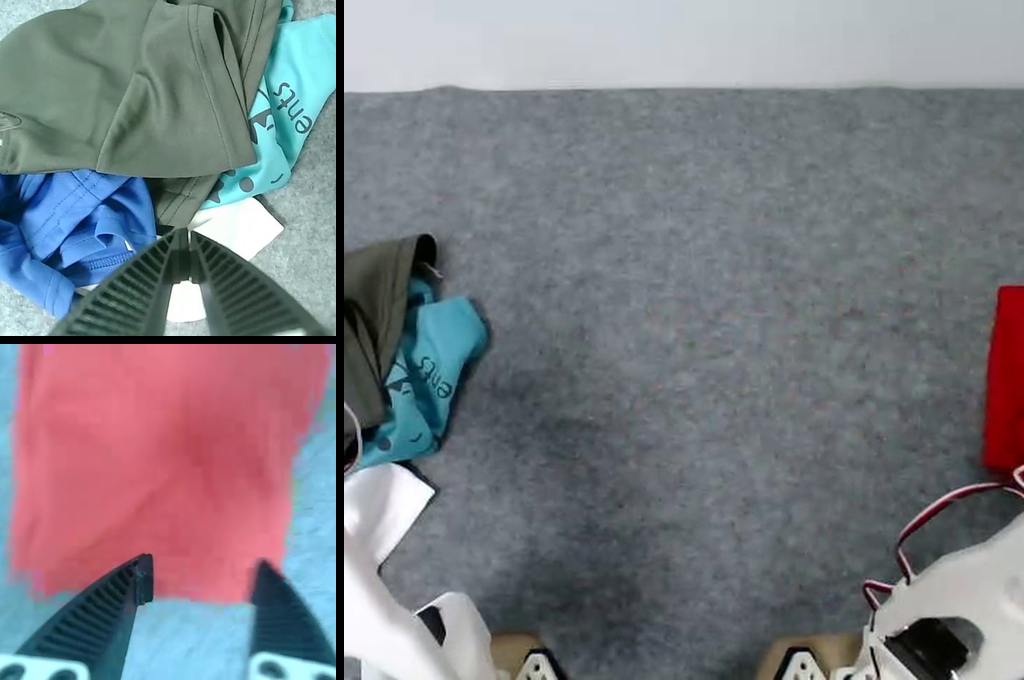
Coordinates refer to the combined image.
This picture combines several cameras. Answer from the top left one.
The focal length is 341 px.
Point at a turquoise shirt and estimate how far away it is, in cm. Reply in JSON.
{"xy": [300, 103], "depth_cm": 25.0}
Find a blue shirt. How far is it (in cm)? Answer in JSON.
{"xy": [51, 225], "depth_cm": 22.0}
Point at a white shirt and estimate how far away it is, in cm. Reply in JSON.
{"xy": [236, 225], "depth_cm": 24.9}
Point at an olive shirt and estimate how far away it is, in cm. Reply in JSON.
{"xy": [119, 88], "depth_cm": 24.1}
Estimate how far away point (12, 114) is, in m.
0.228
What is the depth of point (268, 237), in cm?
26.0
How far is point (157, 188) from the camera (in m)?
0.234
